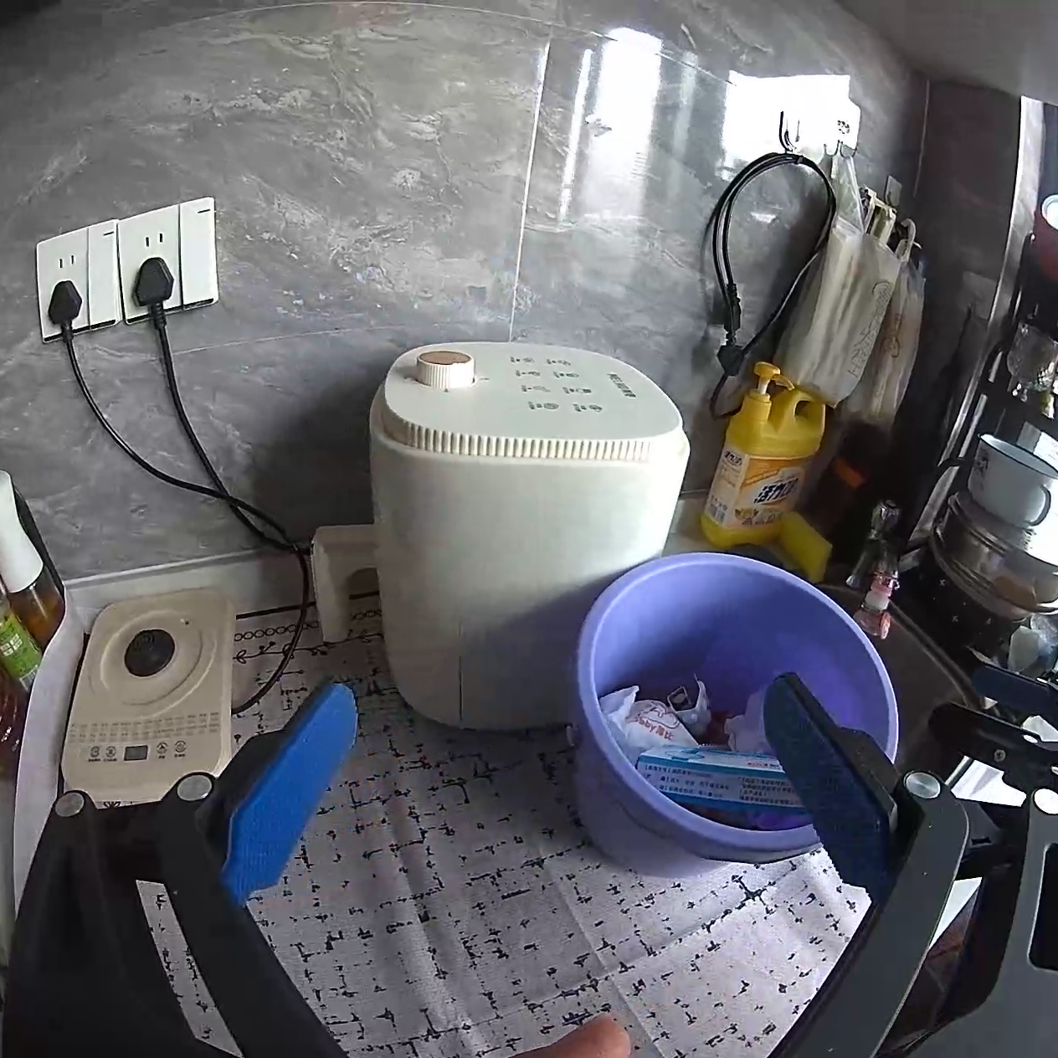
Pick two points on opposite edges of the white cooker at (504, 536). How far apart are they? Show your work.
Physical span ≈ 18.6 cm
Opposite edges: (374, 536), (667, 536)
Apparent span = 667 - 374 = 293 px
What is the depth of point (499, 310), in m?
0.43
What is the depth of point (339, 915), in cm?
25.2
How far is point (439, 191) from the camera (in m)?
0.34
